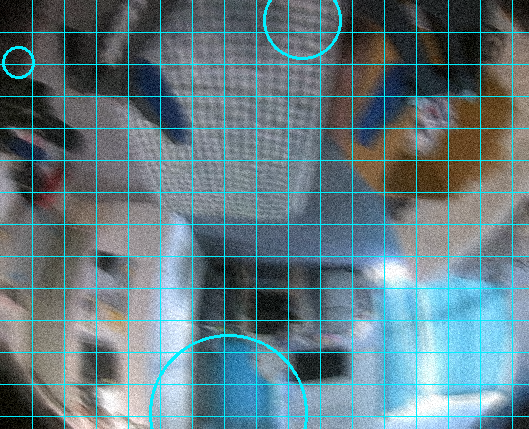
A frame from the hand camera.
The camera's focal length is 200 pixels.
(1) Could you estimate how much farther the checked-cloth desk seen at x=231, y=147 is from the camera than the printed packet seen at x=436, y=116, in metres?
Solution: 0.134
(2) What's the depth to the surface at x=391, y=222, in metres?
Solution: 1.398
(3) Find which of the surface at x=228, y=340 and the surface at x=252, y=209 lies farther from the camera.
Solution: surface at x=228, y=340
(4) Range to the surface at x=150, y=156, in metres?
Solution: 0.361
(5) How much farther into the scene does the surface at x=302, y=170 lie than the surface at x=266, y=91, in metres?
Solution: 0.142
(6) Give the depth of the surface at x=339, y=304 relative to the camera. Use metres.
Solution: 2.021
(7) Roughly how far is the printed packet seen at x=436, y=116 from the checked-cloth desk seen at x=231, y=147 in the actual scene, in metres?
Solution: 0.370
